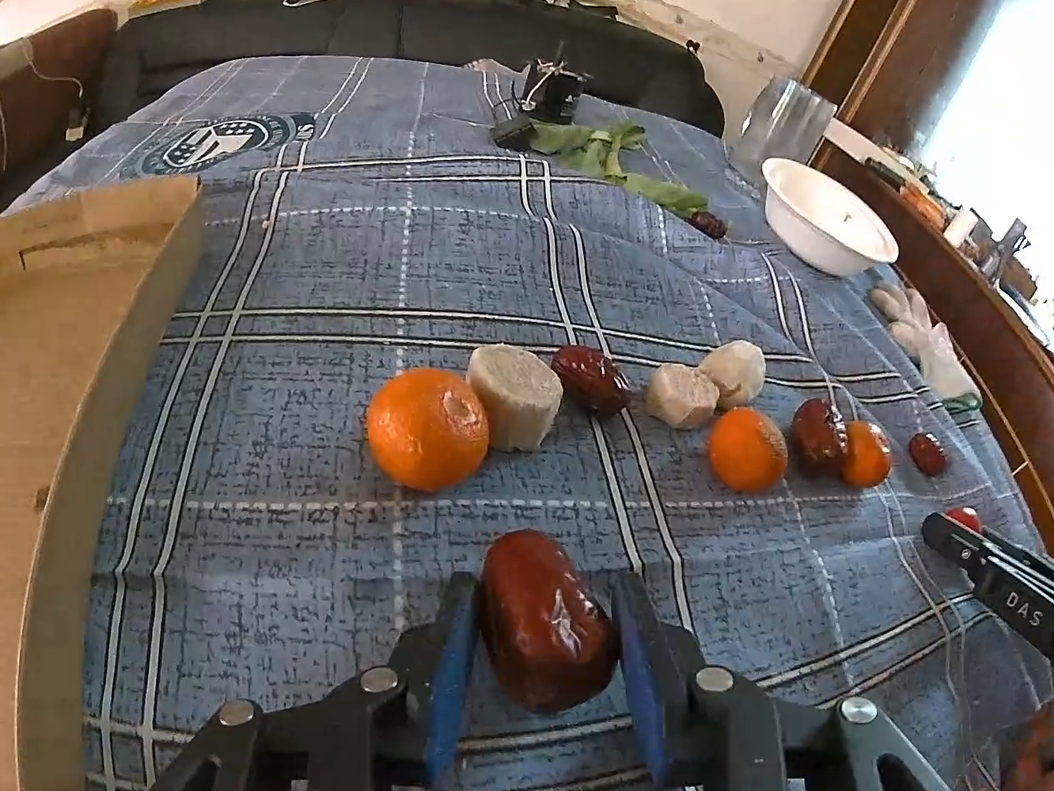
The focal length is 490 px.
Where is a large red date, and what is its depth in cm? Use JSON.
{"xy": [546, 620], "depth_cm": 10.4}
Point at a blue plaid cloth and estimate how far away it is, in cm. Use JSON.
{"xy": [312, 545], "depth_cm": 12.2}
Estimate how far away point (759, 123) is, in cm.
40.4
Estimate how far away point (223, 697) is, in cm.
9.1
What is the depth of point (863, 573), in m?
0.173
